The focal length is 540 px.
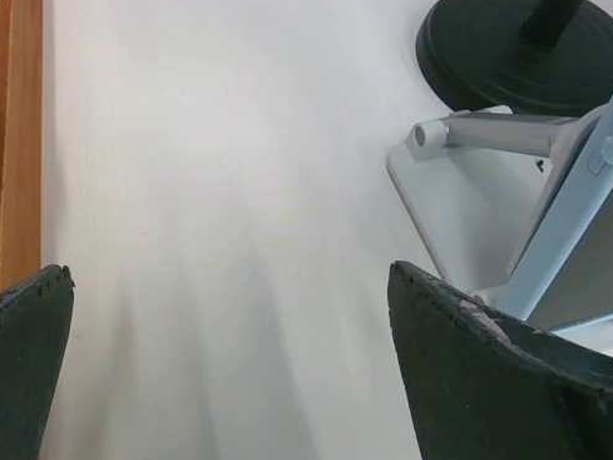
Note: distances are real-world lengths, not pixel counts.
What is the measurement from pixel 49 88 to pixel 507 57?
0.231 m

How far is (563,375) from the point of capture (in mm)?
81

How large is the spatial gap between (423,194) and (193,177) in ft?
0.339

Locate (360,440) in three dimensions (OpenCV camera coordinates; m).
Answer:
(0.018, 0.074, 0.196)

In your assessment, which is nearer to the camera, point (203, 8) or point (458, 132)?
point (458, 132)

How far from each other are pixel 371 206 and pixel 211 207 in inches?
2.79

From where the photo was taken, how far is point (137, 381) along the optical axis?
0.193 m

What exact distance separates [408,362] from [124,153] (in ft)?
0.539

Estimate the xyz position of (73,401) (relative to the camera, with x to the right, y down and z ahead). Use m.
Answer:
(-0.083, 0.062, 0.187)

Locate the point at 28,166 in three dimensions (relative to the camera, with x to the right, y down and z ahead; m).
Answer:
(-0.113, -0.026, 0.207)

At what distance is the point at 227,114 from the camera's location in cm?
26.0

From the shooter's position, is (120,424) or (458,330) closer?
(458,330)

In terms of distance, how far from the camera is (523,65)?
0.929ft

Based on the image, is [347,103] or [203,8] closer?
[347,103]

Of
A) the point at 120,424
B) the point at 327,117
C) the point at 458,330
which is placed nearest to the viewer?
the point at 458,330

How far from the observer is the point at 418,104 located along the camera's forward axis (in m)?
0.279

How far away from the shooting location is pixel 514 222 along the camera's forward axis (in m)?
0.251

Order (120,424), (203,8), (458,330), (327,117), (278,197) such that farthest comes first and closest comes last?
(203,8) → (327,117) → (278,197) → (120,424) → (458,330)

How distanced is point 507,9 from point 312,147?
138 mm

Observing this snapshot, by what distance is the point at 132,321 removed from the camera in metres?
0.204

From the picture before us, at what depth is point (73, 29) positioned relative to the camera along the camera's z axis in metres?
0.275

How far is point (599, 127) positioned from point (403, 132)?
0.139 metres

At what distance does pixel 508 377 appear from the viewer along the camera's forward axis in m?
0.090
